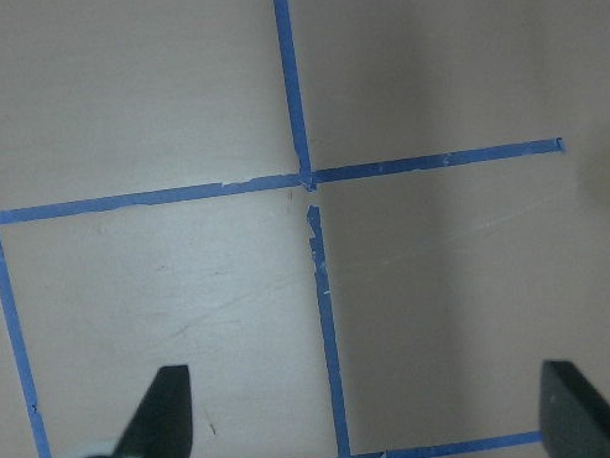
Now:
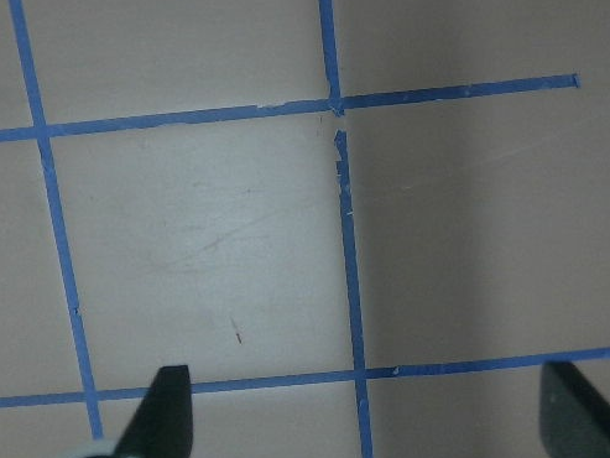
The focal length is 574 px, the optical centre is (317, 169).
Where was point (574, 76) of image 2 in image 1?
[558, 140]
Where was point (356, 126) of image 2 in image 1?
[330, 201]
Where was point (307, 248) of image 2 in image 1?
[282, 331]
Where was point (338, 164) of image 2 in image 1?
[312, 241]
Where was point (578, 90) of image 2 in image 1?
[563, 155]
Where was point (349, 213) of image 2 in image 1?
[326, 292]
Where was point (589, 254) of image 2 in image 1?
[582, 324]
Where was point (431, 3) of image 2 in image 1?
[403, 69]
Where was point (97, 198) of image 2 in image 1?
[52, 288]
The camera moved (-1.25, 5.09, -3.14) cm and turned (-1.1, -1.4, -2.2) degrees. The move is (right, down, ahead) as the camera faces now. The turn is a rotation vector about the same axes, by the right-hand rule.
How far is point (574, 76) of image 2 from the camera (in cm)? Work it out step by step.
In image 1: (558, 140)
Lens distortion: small
With the camera's turn undone = (558, 140) rotated by (1.1, 1.4, 2.2) degrees = (576, 138)
Disparity in y = 138 - 76 = 62 px
Pixels from centre = 138 - 169 = -31 px
Depth = (focal length * move down - pixels from centre * move ahead) / disparity = (574 * 5.09 - (-31) * (-3.14)) / 62 = (2921.66 - 97.34) / 62 = 2824.32 / 62 = 45.6 cm
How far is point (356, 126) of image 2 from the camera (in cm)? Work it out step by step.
In image 1: (330, 201)
Lens distortion: small
With the camera's turn undone = (330, 201) rotated by (1.1, 1.4, 2.2) degrees = (343, 191)
Disparity in y = 191 - 126 = 65 px
Pixels from centre = 191 - 169 = 22 px
Depth = (focal length * move down - pixels from centre * move ahead) / disparity = (574 * 5.09 - 22 * (-3.14)) / 65 = (2921.66 - (-69.08)) / 65 = 2990.74 / 65 = 46.0 cm
